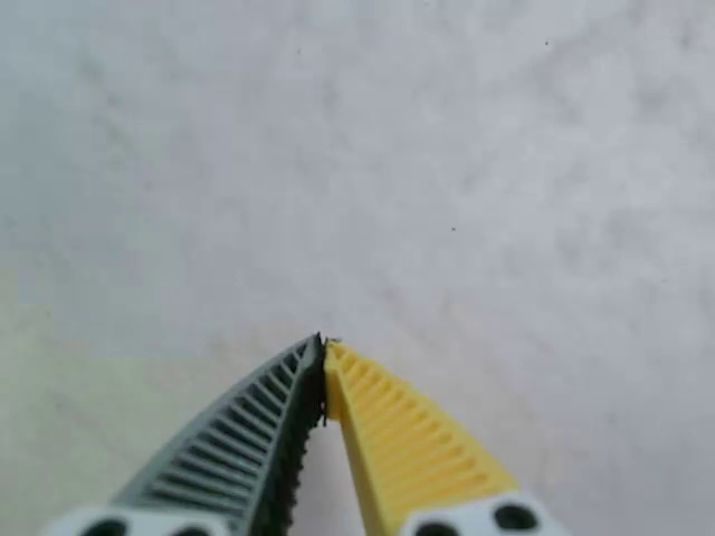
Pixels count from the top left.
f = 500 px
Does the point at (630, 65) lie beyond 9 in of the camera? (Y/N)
N
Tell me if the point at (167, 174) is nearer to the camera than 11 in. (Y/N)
Y
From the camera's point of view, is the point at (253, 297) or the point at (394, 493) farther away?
The point at (253, 297)
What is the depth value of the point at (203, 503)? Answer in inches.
3.0 in
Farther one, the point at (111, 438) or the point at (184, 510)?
The point at (111, 438)
